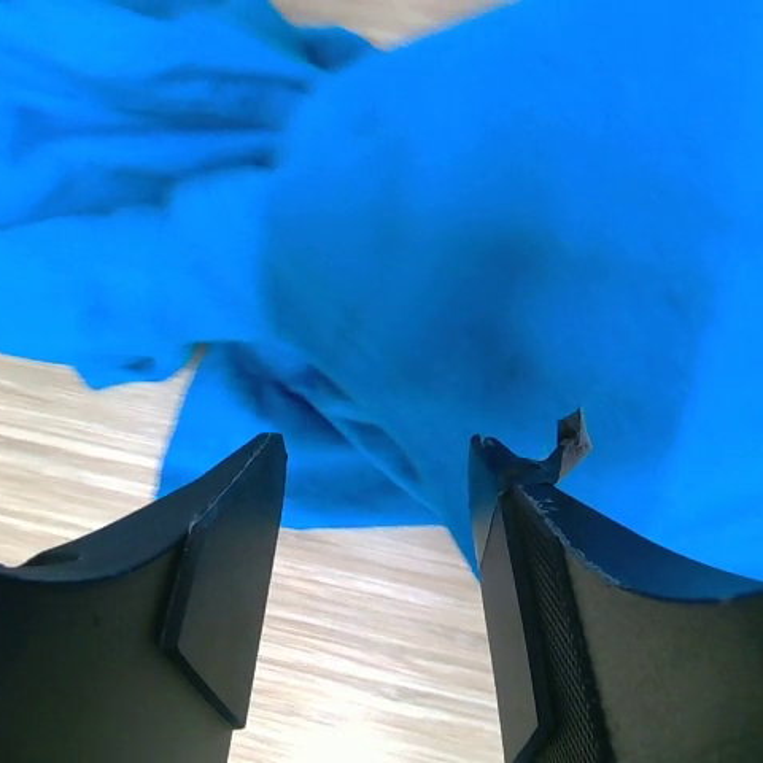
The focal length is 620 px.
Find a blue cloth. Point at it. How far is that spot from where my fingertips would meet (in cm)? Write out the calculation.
Where the fingertips would meet: at (373, 456), depth ≈ 14.9 cm
Blue cloth: at (512, 274), depth ≈ 14.8 cm
Ahead = object depth - fingertip depth = 14.8 - 14.9 = -0.1 cm
Right of the fingertips ≈ 3.3 cm
Down from the fingertips ≈ -4.3 cm
Total distance = √(ahead² + right² + down²) = √((-0.1)² + 3.3² + (-4.3)²) = 5.4 cm
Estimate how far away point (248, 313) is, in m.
0.17
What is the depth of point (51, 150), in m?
0.18
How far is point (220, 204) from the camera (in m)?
0.16
